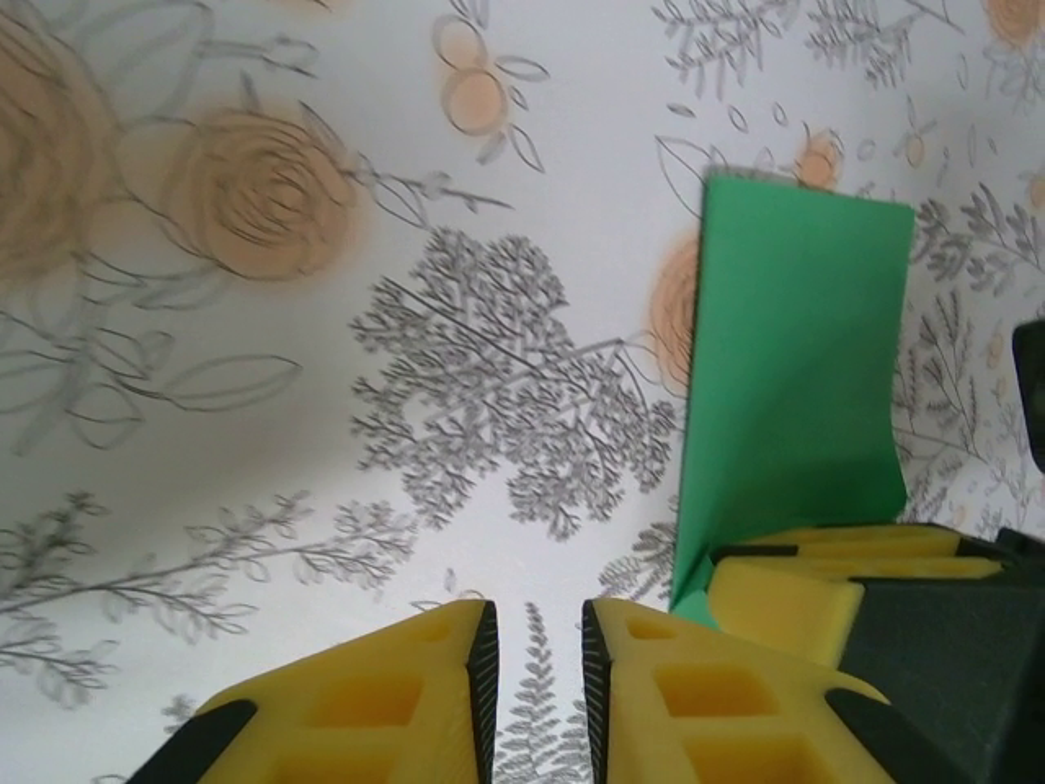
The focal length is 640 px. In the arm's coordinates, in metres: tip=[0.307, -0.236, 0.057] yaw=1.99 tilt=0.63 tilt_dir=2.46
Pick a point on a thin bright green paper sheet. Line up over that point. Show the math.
Thin bright green paper sheet: at (804, 268)
Going straight down, the gripper lands at: (424, 533)
Error right in the picture ≈ 0.114 m
Error up in the picture ≈ 0.051 m
Picture right, in the arm's axes = (cos(yaw), sin(yaw)) = (cos(1.99), sin(1.99)) = (-0.407, 0.913)
Picture up, in the arm's axes = (-sin(yaw), cos(yaw)) = (-0.913, -0.407)
Move = error right × picture right + error up × picture up = 0.114 × (-0.407, 0.913) + 0.051 × (-0.913, -0.407) = (-0.093, 0.083) m
New position = tip + move = (0.307, -0.236) + (-0.093, 0.083) = (0.214, -0.153) m
Length of the move = √((-0.093)² + 0.083²) = 0.125 m
Lined up before moving (within 0.02 m)? 0.125 ≥ 0.02, so no
